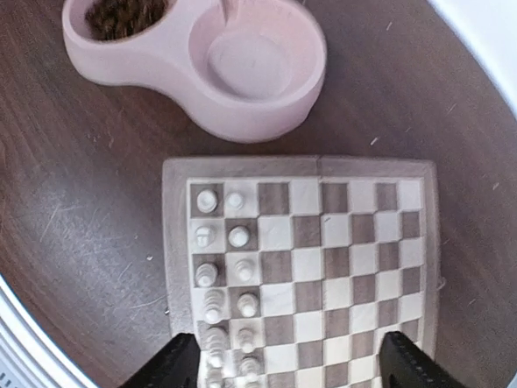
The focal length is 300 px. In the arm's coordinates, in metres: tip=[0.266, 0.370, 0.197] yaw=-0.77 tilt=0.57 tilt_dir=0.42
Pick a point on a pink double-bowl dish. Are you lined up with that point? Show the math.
Pink double-bowl dish: at (237, 52)
Where the gripper would land: (245, 275)
Gap right in the picture ≈ -0.009 m
Gap up in the picture ≈ 0.224 m
Picture right, in the arm's axes = (cos(yaw), sin(yaw)) = (cos(-0.77), sin(-0.77)) = (0.718, -0.696)
Picture up, in the arm's axes = (-sin(yaw), cos(yaw)) = (0.696, 0.718)
Move = gap right * picture right + gap up * picture up = -0.009 * (0.718, -0.696) + 0.224 * (0.696, 0.718) = (0.149, 0.167) m
New position = tip + move = (0.266, 0.370) + (0.149, 0.167) = (0.415, 0.537) m
Length of the move = sqrt(0.149^2 + 0.167^2) = 0.224 m
Lined up (within 0.02 m)? 0.224 >= 0.02, so no
